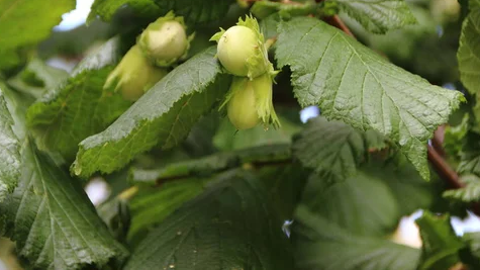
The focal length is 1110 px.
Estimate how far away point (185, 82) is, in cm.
40.5
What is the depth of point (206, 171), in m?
0.528
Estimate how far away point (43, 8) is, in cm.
50.6
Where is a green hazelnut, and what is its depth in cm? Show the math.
Pixel: (133, 75)
Edges: (105, 89), (155, 66)
Span in pixels = √((155 − 105)² + (89 − 66)²) = 55 px
Real span ≈ 2.3 cm
Depth = focal length × real span ÷ span in pixels = 1110 × 2.3 ÷ 55 = 46.4 cm
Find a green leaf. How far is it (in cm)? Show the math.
Pixel: (362, 86)
Edges: (279, 35), (435, 128)
Span in pixels = √((435 − 279)² + (128 − 35)²) = 182 px
Real span ≈ 6.7 cm
Depth = focal length × real span ÷ span in pixels = 1110 × 6.7 ÷ 182 = 40.9 cm
